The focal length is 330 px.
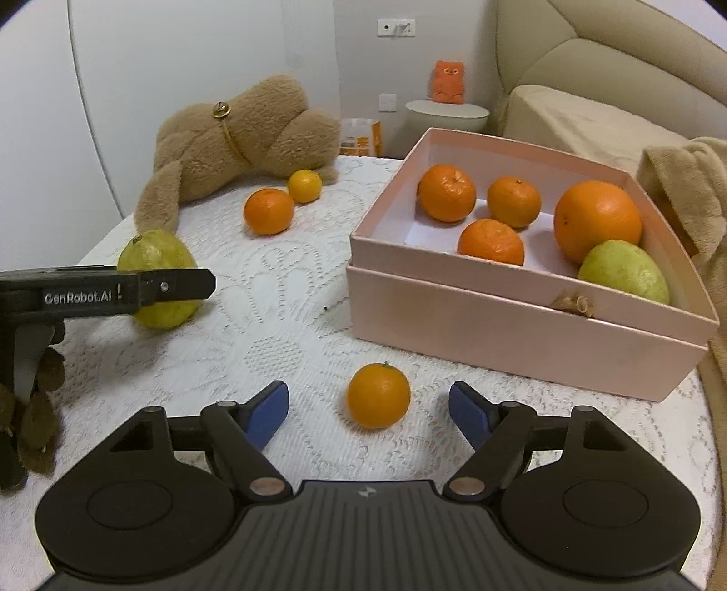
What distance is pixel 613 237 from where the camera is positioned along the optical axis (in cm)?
18.0

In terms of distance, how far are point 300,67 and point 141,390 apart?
1296 mm

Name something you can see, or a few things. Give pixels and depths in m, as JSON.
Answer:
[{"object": "pink box", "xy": [522, 336], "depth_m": 0.147}, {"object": "green guava", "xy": [625, 270], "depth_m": 0.149}, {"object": "small orange", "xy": [378, 394], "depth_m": 0.138}]

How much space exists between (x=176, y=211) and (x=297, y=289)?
170mm

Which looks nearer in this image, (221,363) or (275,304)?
(221,363)

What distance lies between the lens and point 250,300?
0.219 metres

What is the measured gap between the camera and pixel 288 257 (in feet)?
0.819

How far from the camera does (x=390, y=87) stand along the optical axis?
1.339 metres

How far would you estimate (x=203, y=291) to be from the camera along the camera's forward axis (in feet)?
0.614

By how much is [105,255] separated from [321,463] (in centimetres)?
31.8

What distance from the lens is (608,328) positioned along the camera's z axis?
12.5 cm

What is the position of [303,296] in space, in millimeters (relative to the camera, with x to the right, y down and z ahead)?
(-42, -6, 219)

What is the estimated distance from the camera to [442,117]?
110.7cm

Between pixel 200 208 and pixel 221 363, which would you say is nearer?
pixel 221 363

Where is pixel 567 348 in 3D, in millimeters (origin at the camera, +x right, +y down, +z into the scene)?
(96, 20, 141)

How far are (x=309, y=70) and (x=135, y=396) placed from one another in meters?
1.370

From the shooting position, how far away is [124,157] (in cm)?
48.8

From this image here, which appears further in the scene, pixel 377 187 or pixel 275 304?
pixel 377 187
